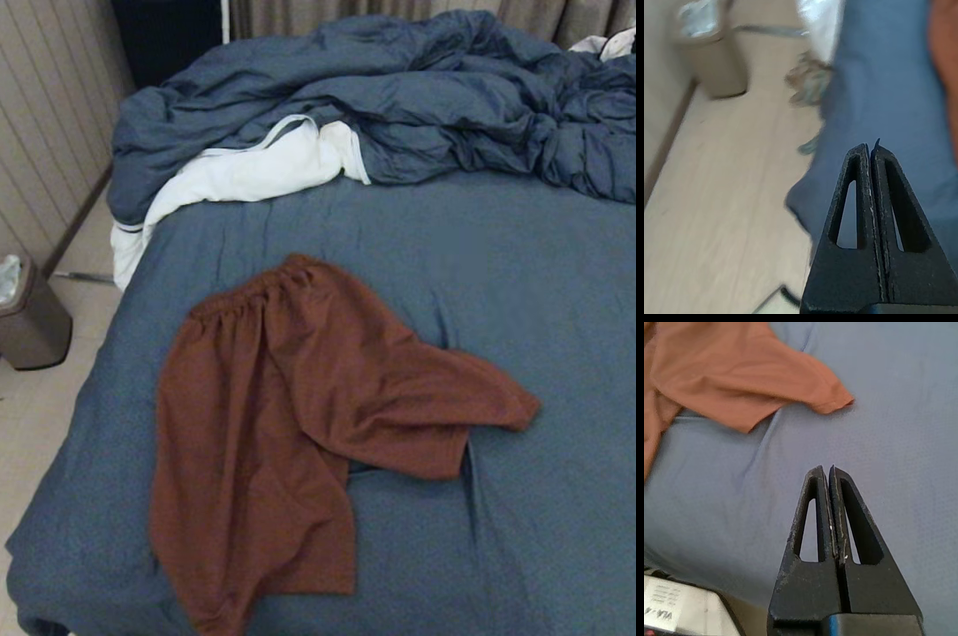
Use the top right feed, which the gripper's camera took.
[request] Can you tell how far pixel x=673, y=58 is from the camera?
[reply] 98.9cm.
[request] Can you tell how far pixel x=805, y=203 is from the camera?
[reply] 51.6cm.
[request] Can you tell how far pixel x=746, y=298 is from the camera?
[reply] 83.2cm.
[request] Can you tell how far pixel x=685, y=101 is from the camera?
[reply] 108.5cm.
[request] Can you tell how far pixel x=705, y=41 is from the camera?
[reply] 96.8cm.
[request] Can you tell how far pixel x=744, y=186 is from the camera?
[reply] 97.8cm.
